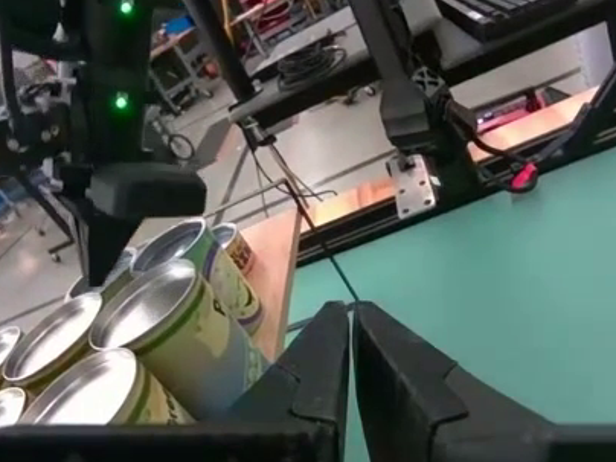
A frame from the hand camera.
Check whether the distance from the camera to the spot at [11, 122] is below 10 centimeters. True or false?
false

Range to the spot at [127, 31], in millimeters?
301

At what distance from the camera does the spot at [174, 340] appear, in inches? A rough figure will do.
9

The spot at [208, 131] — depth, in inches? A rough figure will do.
186

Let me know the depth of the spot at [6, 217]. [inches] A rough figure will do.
197

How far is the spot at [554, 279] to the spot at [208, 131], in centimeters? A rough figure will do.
453

